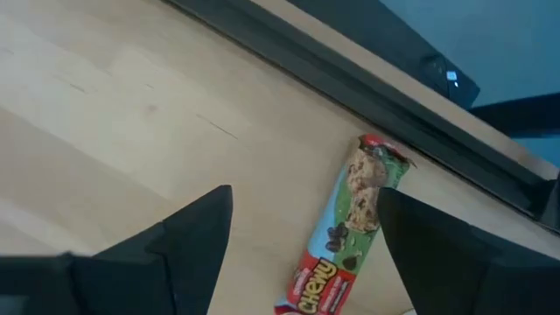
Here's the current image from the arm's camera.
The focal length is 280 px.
Question: Right or left: which way to slide the gripper toward the dark metal frame rail near 367,79?
Answer: right

Question: Give me the range from the camera to the dark metal frame rail near 367,79. (in centimeters)
Answer: 16.1

Question: Hand frame: the dark metal frame rail near 367,79's up/down offset from the tool axis, in centimeters? Count up as positive.
Answer: 4.1

